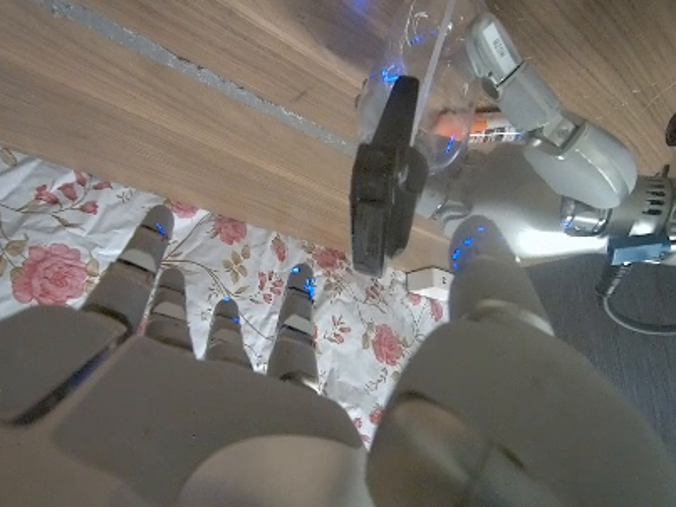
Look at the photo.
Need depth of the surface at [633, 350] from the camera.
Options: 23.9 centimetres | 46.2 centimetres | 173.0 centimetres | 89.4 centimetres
173.0 centimetres

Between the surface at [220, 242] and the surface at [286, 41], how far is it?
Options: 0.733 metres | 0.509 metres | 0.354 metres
0.354 metres

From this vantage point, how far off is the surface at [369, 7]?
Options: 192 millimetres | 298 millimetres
298 millimetres

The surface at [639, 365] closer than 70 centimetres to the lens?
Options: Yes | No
No

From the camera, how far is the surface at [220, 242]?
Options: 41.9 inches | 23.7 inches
23.7 inches

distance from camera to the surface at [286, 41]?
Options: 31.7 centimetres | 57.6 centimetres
31.7 centimetres

